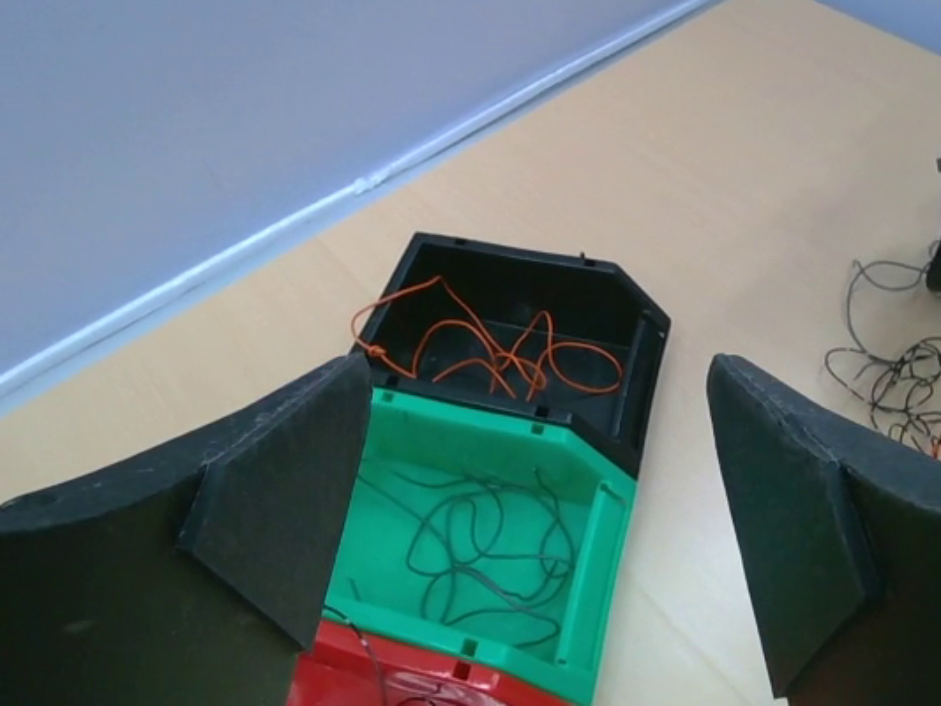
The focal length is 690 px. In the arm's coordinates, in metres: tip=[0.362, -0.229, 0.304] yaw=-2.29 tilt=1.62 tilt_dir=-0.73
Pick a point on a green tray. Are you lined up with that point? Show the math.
Green tray: at (482, 539)
Where the gripper would land if it went straight down: (583, 662)
Offset right in the image ≈ -0.059 m
Offset up in the image ≈ 0.075 m
Image right, in the arm's axes = (cos(yaw), sin(yaw)) = (cos(-2.29), sin(-2.29)) = (-0.659, -0.752)
Image up, in the arm's axes = (-sin(yaw), cos(yaw)) = (0.752, -0.659)
Move = offset right · image right + offset up · image up = -0.059 · (-0.659, -0.752) + 0.075 · (0.752, -0.659) = (0.095, -0.005) m
New position = tip + move = (0.362, -0.229) + (0.095, -0.005) = (0.457, -0.234) m
Length of the move = √(0.095² + (-0.005)²) = 0.095 m
Lined up (within 0.02 m)? 0.095 ≥ 0.02, so no
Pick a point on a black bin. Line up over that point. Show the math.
Black bin: at (597, 307)
Where the gripper would land if it went straight down: (583, 662)
Offset right in the image ≈ 0.015 m
Offset up in the image ≈ 0.214 m
Image right, in the arm's axes = (cos(yaw), sin(yaw)) = (cos(-2.29), sin(-2.29)) = (-0.659, -0.752)
Image up, in the arm's axes = (-sin(yaw), cos(yaw)) = (0.752, -0.659)
Move = offset right · image right + offset up · image up = 0.015 · (-0.659, -0.752) + 0.214 · (0.752, -0.659) = (0.151, -0.152) m
New position = tip + move = (0.362, -0.229) + (0.151, -0.152) = (0.513, -0.381) m
Length of the move = √(0.151² + (-0.152)²) = 0.214 m
Lined up to begin with (within 0.02 m)? 0.214 ≥ 0.02, so no
